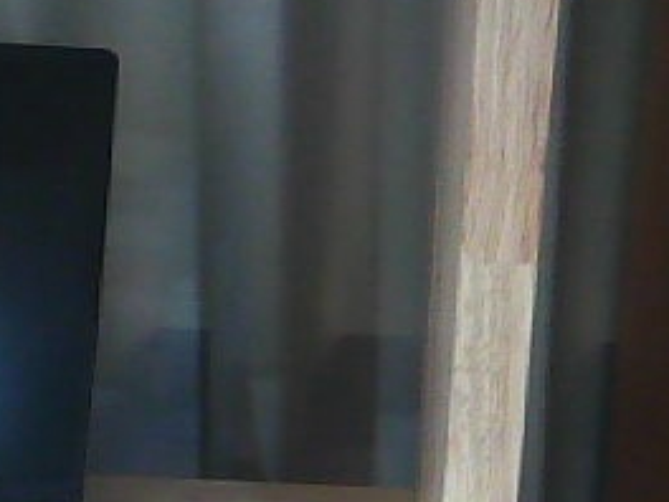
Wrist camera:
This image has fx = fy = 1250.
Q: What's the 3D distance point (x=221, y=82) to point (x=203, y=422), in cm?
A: 19.3
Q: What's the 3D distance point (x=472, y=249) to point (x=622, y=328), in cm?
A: 44.8
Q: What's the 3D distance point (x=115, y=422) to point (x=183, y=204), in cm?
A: 13.1
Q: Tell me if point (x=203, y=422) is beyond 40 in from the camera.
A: no
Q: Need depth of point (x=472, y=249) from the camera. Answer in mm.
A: 285
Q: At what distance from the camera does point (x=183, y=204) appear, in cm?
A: 68.9
